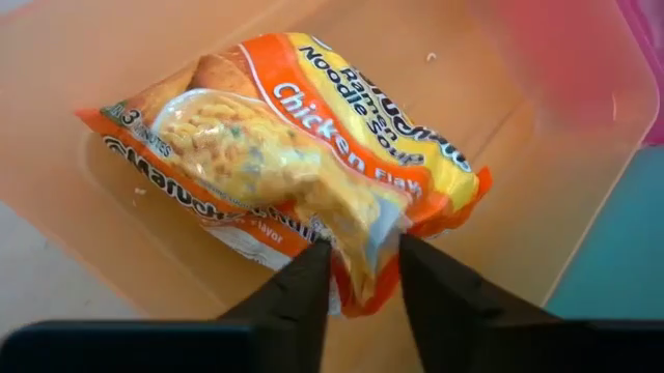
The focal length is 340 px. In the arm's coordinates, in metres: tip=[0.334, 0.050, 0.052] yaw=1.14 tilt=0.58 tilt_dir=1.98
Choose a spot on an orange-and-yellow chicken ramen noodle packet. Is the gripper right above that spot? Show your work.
Orange-and-yellow chicken ramen noodle packet: pixel (301, 155)
Going straight down, the gripper lands at: (365, 248)
Offset right in the image ≈ -0.024 m
Offset up in the image ≈ 0.028 m
Image right, in the arm's axes = (cos(yaw), sin(yaw)) = (cos(1.14), sin(1.14)) = (0.418, 0.909)
Image up, in the arm's axes = (-sin(yaw), cos(yaw)) = (-0.909, 0.418)
Move = offset right × image right + offset up × image up = -0.024 × (0.418, 0.909) + 0.028 × (-0.909, 0.418) = (-0.035, -0.010) m
Goal = tip + move = (0.334, 0.050) + (-0.035, -0.010) = (0.299, 0.040) m
Length of the move = √((-0.035)² + (-0.010)²) = 0.036 m
Lined up (within 0.02 m)? 0.036 ≥ 0.02, so no
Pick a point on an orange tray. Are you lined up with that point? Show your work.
Orange tray: pixel (123, 62)
Going straight down, the gripper lands at: (365, 248)
Offset right in the image ≈ -0.083 m
Offset up in the image ≈ 0.077 m
Image right, in the arm's axes = (cos(yaw), sin(yaw)) = (cos(1.14), sin(1.14)) = (0.418, 0.909)
Image up, in the arm's axes = (-sin(yaw), cos(yaw)) = (-0.909, 0.418)
Move = offset right × image right + offset up × image up = -0.083 × (0.418, 0.909) + 0.077 × (-0.909, 0.418) = (-0.105, -0.043) m
Goal = tip + move = (0.334, 0.050) + (-0.105, -0.043) = (0.229, 0.007) m
Length of the move = √((-0.105)² + (-0.043)²) = 0.113 m
Lined up (within 0.02 m)? 0.113 ≥ 0.02, so no
